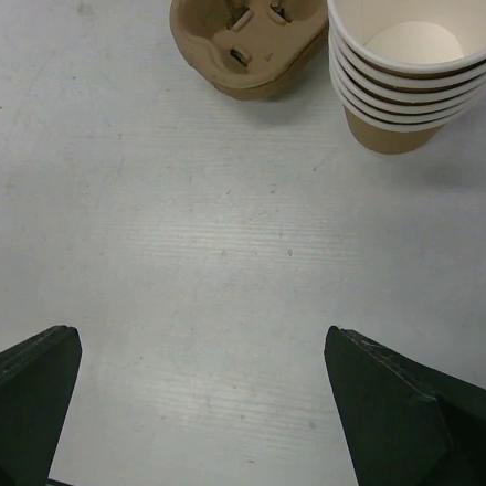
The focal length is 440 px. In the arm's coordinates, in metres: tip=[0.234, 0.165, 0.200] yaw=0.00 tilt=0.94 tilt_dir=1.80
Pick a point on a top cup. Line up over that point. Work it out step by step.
Top cup: pixel (420, 38)
Where the gripper would land: (273, 297)
Offset right in the image ≈ 0.097 m
Offset up in the image ≈ 0.159 m
Image right, in the arm's axes = (cos(yaw), sin(yaw)) = (cos(0.00), sin(0.00)) = (1.000, 0.000)
Image up, in the arm's axes = (-sin(yaw), cos(yaw)) = (0.000, 1.000)
Move = offset right × image right + offset up × image up = 0.097 × (1.000, 0.000) + 0.159 × (0.000, 1.000) = (0.097, 0.159) m
Target = tip + move = (0.234, 0.165) + (0.097, 0.159) = (0.331, 0.324) m
Distance to move = √(0.097² + 0.159²) = 0.186 m
Lined up before the move (within 0.02 m)? 0.186 ≥ 0.02, so no
